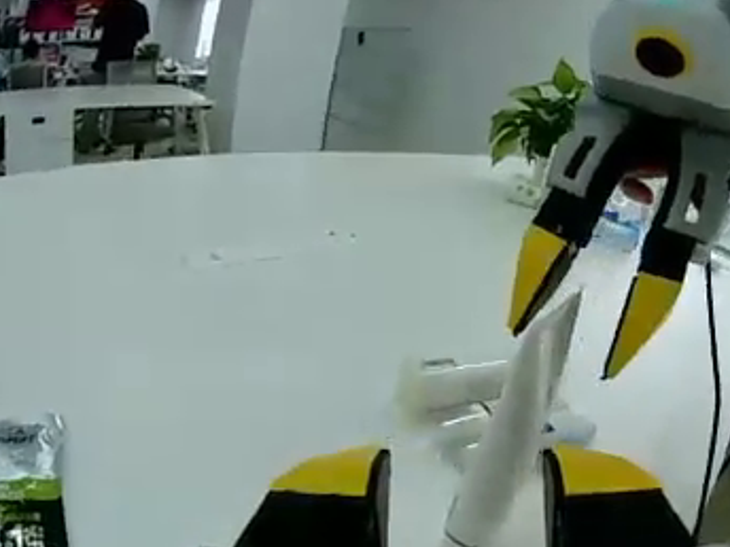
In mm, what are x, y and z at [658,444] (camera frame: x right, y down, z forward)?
(261, 166, 328)

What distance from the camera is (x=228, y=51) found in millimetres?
2544

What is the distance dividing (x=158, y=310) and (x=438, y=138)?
2865mm

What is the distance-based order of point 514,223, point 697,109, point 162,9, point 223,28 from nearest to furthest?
1. point 697,109
2. point 514,223
3. point 223,28
4. point 162,9

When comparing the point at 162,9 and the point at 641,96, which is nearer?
the point at 641,96

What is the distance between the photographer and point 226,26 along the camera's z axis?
254.7cm

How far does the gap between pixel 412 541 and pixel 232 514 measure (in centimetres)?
11.5

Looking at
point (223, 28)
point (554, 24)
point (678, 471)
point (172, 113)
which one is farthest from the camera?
point (172, 113)

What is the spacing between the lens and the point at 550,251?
19.5 cm

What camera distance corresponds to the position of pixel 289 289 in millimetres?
530

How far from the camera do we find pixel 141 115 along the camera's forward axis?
299.9 cm

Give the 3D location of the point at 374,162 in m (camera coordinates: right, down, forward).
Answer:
(0.022, -0.318, 1.267)

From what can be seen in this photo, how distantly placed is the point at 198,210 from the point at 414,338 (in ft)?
1.481

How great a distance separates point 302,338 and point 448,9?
10.075 feet

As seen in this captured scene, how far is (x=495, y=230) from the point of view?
0.845 m

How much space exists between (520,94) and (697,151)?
111.3cm

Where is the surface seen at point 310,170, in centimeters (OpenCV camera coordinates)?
(-13.5, -24.3, 106.0)

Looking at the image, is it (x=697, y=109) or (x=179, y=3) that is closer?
(x=697, y=109)

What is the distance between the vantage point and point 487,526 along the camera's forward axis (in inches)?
8.21

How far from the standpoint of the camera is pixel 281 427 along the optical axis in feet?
1.090

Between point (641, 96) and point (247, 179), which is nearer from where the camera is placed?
point (641, 96)

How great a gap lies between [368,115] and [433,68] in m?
0.686

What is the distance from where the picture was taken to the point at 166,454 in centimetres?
28.4
